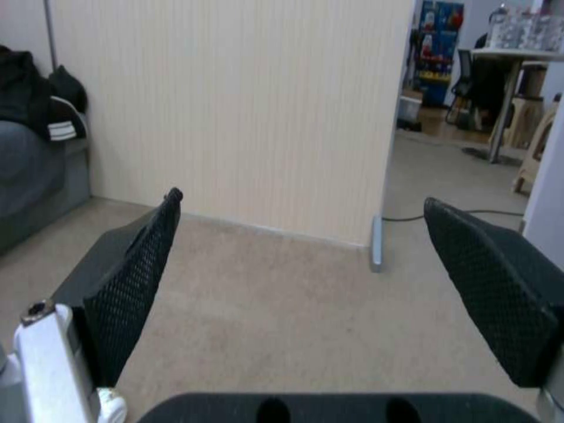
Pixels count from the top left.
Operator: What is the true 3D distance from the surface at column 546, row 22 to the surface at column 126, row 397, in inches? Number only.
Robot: 129.6
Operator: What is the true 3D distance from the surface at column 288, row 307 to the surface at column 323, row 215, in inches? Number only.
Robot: 14.8
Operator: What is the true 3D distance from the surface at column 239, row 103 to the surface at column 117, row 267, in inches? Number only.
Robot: 39.7
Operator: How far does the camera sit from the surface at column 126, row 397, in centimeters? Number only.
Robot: 55.5
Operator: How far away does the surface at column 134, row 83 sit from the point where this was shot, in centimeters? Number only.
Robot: 107.0
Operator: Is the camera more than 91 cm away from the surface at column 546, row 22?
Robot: yes
